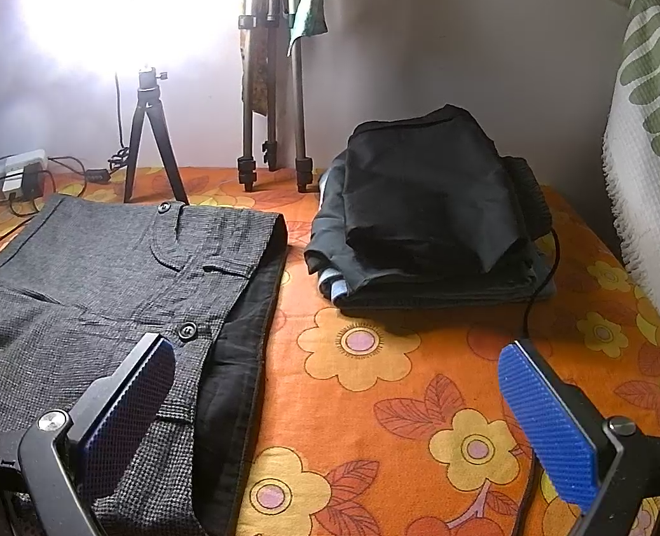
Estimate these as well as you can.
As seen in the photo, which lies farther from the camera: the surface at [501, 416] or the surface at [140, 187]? the surface at [140, 187]
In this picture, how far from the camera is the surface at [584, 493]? around 60mm
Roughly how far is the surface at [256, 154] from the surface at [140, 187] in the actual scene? around 205mm
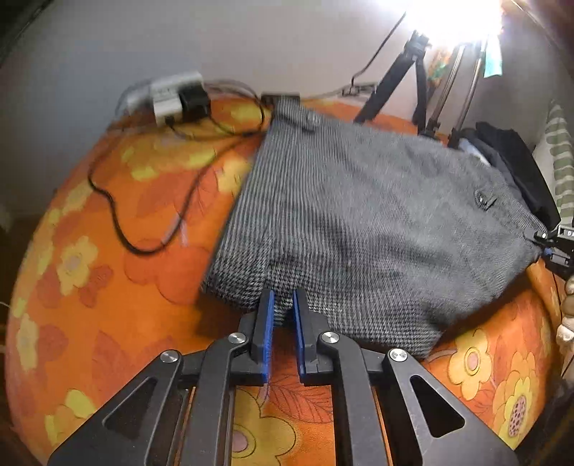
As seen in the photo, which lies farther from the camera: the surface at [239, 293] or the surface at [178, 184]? the surface at [178, 184]
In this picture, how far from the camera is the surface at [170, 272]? around 151mm
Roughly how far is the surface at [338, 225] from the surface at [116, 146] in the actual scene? around 356mm
